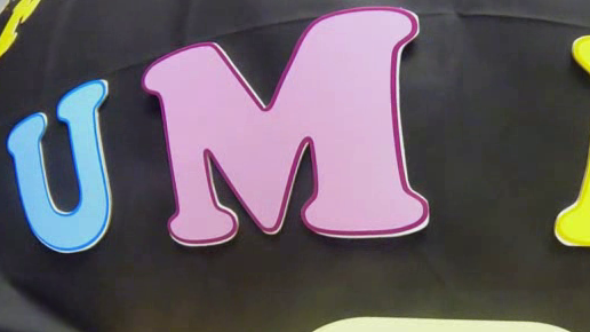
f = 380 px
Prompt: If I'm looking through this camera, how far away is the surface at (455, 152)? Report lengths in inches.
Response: 14.4 inches, roughly.

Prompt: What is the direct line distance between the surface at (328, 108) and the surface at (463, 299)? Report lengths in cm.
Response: 30.5 centimetres or so.

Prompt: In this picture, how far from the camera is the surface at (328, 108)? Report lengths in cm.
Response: Somewhere near 40.2 centimetres.

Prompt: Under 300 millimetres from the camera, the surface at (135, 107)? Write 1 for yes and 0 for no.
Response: 0

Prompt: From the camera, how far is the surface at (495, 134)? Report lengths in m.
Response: It's roughly 0.347 metres from the lens.

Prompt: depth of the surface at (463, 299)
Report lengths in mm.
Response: 386 millimetres or so.

